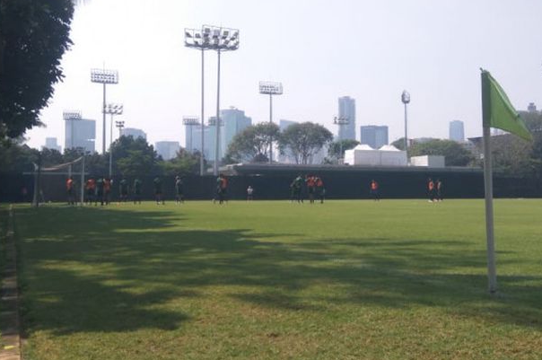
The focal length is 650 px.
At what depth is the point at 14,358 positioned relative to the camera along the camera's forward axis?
5420 mm

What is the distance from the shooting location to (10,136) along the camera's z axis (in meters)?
27.6

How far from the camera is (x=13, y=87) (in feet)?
70.6

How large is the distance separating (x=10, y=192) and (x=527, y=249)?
143 ft

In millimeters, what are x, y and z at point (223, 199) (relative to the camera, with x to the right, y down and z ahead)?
(-3314, 1392, 45648)

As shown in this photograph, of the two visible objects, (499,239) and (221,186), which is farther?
(221,186)

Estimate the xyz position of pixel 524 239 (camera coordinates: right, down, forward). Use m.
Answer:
(5.49, 1.28, 13.86)

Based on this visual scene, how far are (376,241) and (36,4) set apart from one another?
11.3 m

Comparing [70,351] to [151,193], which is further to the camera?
[151,193]

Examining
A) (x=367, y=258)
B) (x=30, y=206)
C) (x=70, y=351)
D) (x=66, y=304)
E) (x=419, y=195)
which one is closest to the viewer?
(x=70, y=351)

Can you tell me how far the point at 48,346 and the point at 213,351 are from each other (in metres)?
1.53

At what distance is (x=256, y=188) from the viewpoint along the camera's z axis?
5520 centimetres

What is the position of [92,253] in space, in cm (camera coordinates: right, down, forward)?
(-340, 141, 1244)

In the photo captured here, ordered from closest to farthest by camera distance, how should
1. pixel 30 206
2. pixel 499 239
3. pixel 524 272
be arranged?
pixel 524 272, pixel 499 239, pixel 30 206

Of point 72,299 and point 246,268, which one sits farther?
point 246,268

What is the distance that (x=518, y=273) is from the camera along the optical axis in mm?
8742

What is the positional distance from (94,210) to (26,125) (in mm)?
7849

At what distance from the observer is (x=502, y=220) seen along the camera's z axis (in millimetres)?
21008

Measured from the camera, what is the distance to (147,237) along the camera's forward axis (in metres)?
15.7

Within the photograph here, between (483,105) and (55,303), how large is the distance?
5434 mm

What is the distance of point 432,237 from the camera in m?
14.5

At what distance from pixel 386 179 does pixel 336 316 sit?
179ft

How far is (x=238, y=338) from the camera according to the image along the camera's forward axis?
18.6ft
